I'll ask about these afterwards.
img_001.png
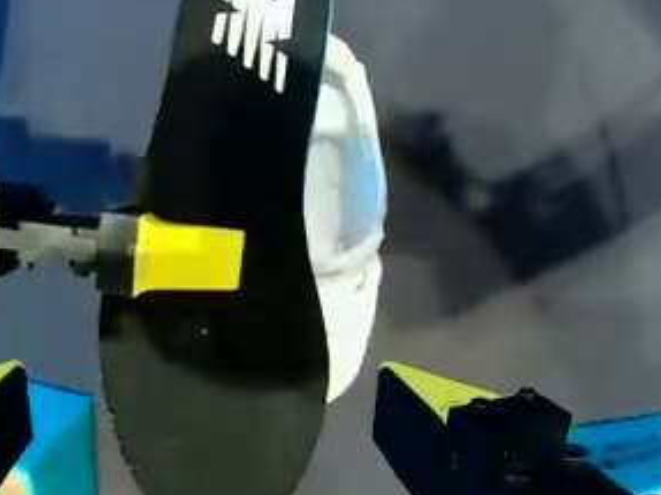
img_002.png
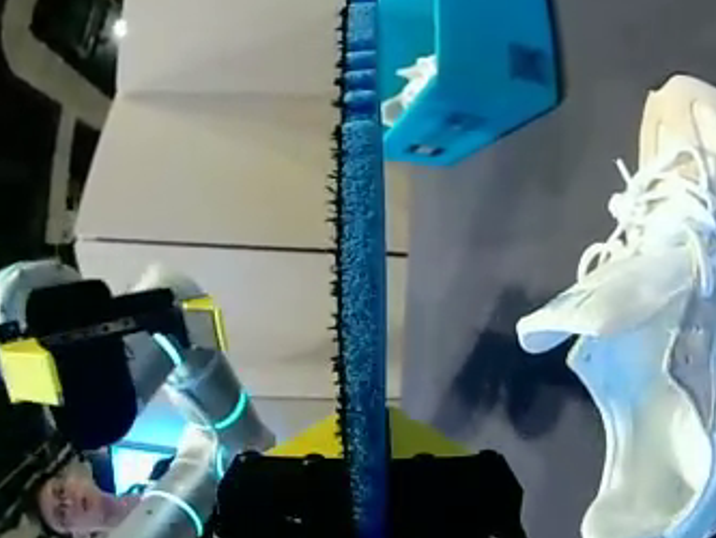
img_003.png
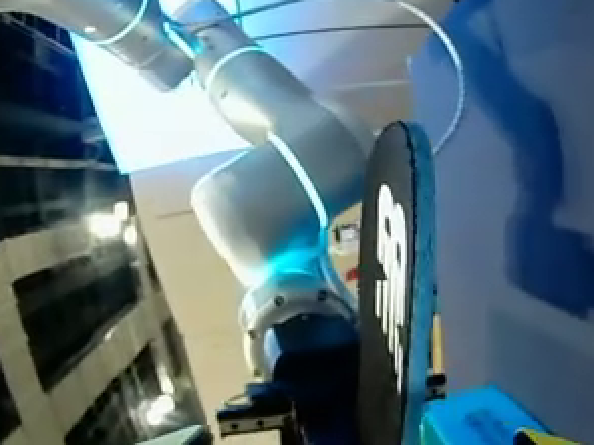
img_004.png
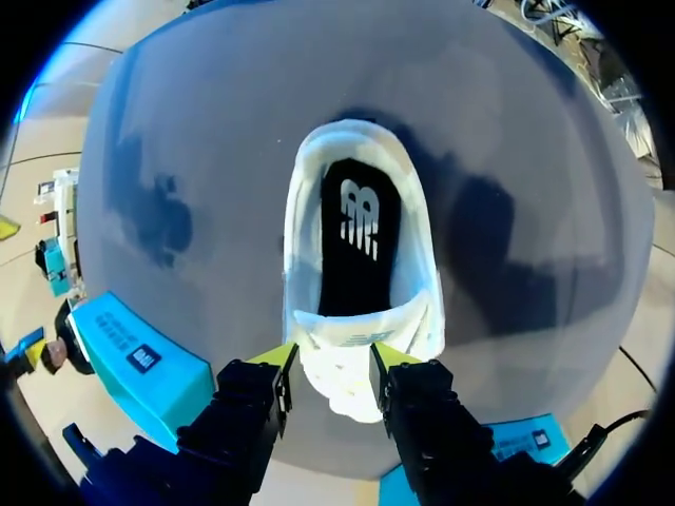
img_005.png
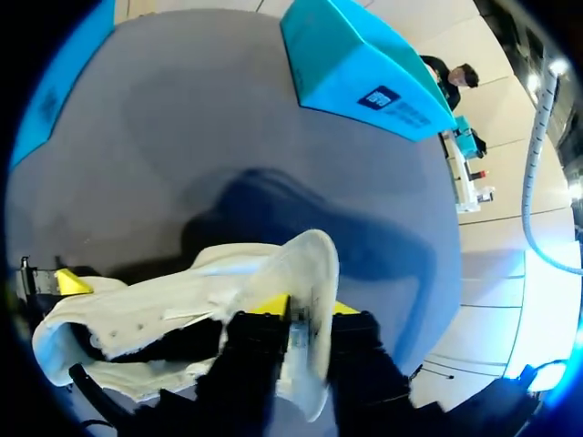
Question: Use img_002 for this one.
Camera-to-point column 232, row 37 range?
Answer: Measured from the camera, point column 232, row 37 is 177.8 cm away.

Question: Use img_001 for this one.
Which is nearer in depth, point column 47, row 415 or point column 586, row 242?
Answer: Of point column 47, row 415 and point column 586, row 242, the shallower in depth is point column 47, row 415.

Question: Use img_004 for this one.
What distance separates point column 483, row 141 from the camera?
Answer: The distance from the camera to point column 483, row 141 is 16.4 cm.

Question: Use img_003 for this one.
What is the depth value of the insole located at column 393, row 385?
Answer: The estimated depth of the insole located at column 393, row 385 from the camera is 11.9 cm.

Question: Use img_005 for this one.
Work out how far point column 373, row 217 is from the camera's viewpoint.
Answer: By my estimate, point column 373, row 217 is 29.4 cm from the camera.

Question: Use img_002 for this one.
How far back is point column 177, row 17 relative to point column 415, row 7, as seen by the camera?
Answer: Subtracting the depth of point column 415, row 7 from that of point column 177, row 17 gives 98.9 cm.

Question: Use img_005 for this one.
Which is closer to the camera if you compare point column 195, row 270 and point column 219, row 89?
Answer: Between point column 195, row 270 and point column 219, row 89, the one that comes first in depth is point column 195, row 270.

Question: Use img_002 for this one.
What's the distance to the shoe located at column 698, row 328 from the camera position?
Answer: In camera coordinates, the shoe located at column 698, row 328 has a depth of 16.3 cm.

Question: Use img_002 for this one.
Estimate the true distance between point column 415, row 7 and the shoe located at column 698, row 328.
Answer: The distance of point column 415, row 7 from the shoe located at column 698, row 328 is about 74.2 cm.

